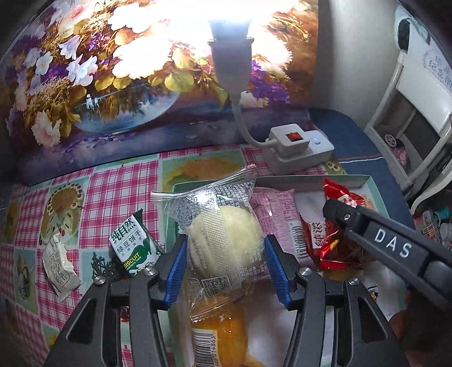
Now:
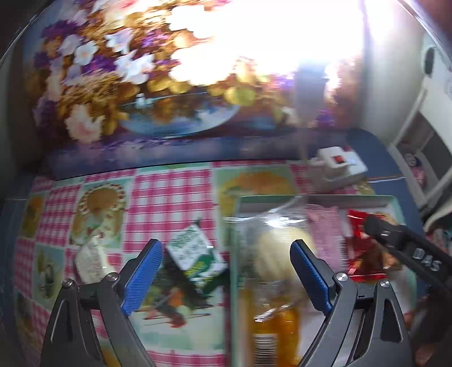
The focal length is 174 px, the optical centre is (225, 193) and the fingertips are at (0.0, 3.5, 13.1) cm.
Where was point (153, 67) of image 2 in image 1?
[97, 67]
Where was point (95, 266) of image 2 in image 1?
[56, 262]
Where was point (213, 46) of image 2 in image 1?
[149, 38]
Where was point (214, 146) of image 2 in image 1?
[159, 136]
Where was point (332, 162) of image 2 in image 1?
[286, 140]
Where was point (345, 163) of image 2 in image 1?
[301, 141]
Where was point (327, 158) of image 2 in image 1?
[280, 136]
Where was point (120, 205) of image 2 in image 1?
[78, 203]
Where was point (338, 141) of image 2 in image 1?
[298, 120]
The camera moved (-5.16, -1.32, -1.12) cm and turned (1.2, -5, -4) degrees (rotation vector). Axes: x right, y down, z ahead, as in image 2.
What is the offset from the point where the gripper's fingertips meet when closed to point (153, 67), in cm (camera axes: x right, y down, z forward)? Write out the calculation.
In image 1: (97, 67)
Lens distortion: too large to triangulate
Depth ~ 15.9 cm
Right of the camera ~ -8.9 cm
Down from the camera ~ -15.7 cm
Offset = (right, down, depth) - fingertips = (-8.9, -15.7, 15.9) - (0.0, 3.5, 13.1) = (-8.9, -19.2, 2.8) cm
Between the fingers? no
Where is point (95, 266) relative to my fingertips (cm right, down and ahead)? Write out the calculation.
In image 1: (56, 262)
Lens distortion: too large to triangulate
Depth ~ 15.7 cm
Right of the camera ~ -16.2 cm
Down from the camera ~ 9.0 cm
Offset = (right, down, depth) - fingertips = (-16.2, 9.0, 15.7) - (0.0, 3.5, 13.1) = (-16.2, 5.5, 2.6) cm
Between the fingers? no
